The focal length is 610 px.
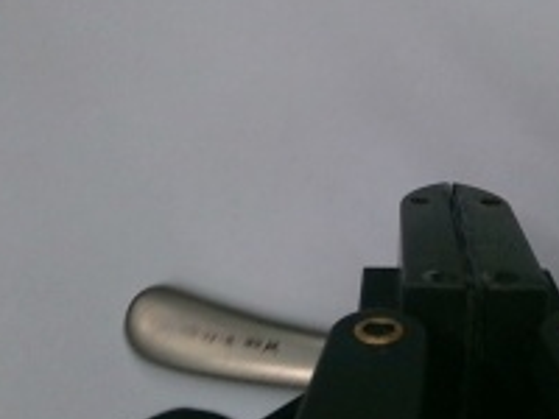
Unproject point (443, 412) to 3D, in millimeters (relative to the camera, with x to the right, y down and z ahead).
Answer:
(19, 24, 70)

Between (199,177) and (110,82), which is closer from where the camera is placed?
(199,177)

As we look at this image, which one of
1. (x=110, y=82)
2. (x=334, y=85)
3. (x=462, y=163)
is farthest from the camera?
(x=110, y=82)

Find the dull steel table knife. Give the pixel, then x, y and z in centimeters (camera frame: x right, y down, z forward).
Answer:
(230,342), at (-1.0, 3.0, 14.1)

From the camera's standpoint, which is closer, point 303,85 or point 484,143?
point 484,143

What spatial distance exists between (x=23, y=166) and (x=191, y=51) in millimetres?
57

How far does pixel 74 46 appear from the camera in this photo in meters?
0.199

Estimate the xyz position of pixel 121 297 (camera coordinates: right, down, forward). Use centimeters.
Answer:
(-3.7, 2.1, 15.8)

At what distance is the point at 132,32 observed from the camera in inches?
7.69

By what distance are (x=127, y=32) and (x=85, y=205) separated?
0.059 m

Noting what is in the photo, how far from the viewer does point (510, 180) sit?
5.49 inches

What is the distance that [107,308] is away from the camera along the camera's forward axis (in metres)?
0.158

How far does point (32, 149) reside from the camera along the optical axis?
0.186 m

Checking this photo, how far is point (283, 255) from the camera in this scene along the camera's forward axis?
0.149m

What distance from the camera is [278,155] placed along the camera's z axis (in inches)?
6.37

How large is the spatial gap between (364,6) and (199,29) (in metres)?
0.050

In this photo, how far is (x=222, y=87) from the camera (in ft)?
0.578

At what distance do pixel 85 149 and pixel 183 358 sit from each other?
7.0 centimetres
